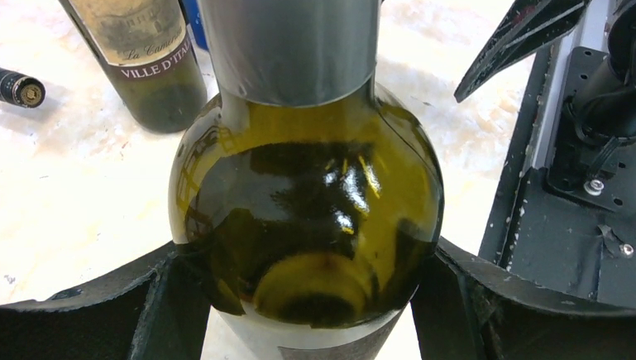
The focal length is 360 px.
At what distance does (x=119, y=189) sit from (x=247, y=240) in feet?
0.894

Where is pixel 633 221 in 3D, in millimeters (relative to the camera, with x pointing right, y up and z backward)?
(253, -33, -288)

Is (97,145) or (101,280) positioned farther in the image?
(97,145)

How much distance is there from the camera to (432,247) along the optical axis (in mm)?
102

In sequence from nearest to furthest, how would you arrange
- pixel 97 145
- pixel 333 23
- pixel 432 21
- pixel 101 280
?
pixel 333 23, pixel 101 280, pixel 97 145, pixel 432 21

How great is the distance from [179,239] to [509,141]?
0.329 meters

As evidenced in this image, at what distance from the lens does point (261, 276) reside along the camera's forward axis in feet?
0.275

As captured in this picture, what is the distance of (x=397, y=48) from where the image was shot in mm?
401

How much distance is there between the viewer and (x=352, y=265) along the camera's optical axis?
0.272 ft

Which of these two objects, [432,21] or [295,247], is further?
[432,21]

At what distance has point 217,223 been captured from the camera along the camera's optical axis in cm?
8.4

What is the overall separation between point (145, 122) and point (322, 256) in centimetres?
29.3

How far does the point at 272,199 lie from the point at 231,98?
23 mm

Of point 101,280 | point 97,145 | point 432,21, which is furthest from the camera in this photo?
point 432,21

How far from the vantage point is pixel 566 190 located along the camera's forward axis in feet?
0.988

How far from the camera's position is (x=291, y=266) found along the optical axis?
0.082m

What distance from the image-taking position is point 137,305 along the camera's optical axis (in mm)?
74

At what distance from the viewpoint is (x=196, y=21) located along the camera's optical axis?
36.8 centimetres

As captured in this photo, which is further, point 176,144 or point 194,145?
point 176,144

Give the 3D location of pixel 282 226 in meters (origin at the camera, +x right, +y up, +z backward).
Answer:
(-0.008, -0.010, -0.079)

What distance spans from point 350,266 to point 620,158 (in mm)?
351

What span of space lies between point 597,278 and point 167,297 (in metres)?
0.309

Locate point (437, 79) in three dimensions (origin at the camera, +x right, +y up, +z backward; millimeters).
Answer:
(125, 105, -378)
